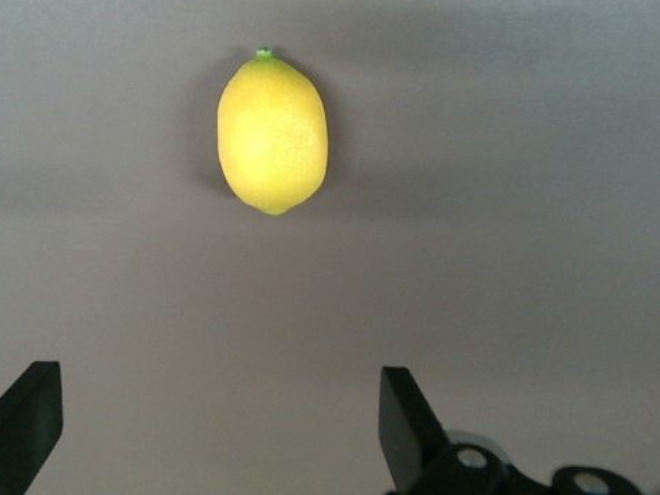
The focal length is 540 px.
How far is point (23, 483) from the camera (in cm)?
12.6
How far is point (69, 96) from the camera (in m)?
0.33
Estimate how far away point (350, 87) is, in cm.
33.5
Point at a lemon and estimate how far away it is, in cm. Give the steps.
Location: (271, 113)
Edges: (272, 56), (272, 214)
Size in the image = 214 - 56 = 158 px
Actual size ≈ 8.9 cm
Depth = focal length × actual size / size in the image = 540 × 8.9 / 158 = 30.4 cm
